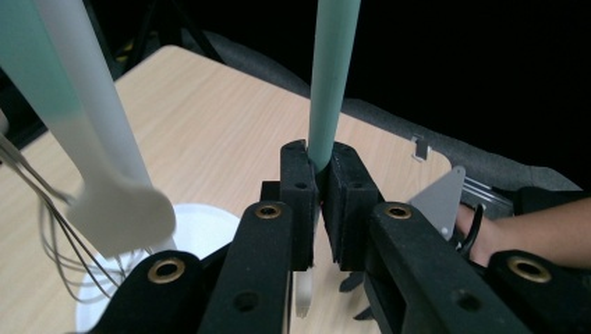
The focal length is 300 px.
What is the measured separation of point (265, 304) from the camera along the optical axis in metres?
0.051

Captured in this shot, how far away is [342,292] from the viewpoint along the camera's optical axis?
0.378m

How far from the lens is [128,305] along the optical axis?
0.175 ft

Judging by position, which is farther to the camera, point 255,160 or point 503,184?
point 503,184

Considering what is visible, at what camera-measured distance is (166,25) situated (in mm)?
1376

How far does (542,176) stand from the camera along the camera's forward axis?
1.383 m

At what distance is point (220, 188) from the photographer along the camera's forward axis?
1.436 ft

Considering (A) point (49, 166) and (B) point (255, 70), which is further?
(B) point (255, 70)

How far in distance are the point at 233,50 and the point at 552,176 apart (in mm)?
1618

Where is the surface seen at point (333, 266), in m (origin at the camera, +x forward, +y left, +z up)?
(0.397, -0.050, -0.131)

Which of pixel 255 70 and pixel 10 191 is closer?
pixel 10 191

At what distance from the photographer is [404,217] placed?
75 mm

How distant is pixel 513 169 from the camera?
1401 millimetres

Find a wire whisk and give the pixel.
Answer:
(62, 256)

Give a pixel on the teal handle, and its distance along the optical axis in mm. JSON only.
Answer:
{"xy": [331, 77], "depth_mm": 79}

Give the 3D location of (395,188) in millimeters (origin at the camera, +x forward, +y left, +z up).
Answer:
(492, -162, -35)

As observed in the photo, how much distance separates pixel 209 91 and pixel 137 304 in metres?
0.543

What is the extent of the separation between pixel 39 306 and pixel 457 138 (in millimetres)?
1436

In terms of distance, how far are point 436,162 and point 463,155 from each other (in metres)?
0.977
